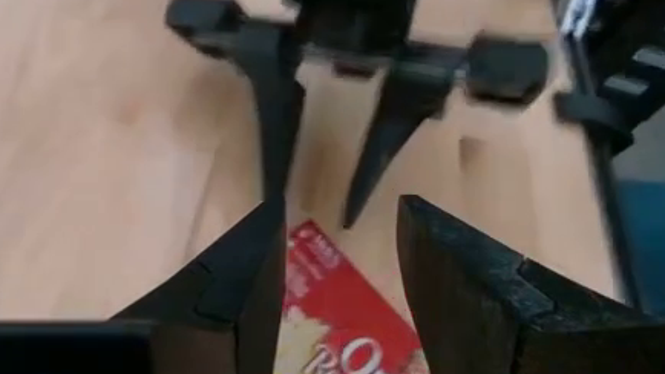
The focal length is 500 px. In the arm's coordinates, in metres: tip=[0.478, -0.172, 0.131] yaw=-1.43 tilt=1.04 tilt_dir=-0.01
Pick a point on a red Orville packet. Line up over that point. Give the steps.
Red Orville packet: pixel (350, 364)
Going straight down, the gripper lands at: (249, 369)
Gap right in the image ≈ 0.039 m
Gap up in the image ≈ 0.000 m
Image right, in the arm's axes = (cos(yaw), sin(yaw)) = (cos(-1.43), sin(-1.43)) = (0.140, -0.990)
Image up, in the arm's axes = (-sin(yaw), cos(yaw)) = (0.990, 0.140)
Move = gap right × image right + gap up × image up = 0.039 × (0.140, -0.990) + 0.000 × (0.990, 0.140) = (0.005, -0.039) m
Goal = tip + move = (0.478, -0.172) + (0.005, -0.039) = (0.483, -0.211) m
Length of the move = √(0.005² + (-0.039)²) = 0.039 m
Lined up before moving (within 0.02 m)? 0.039 ≥ 0.02, so no
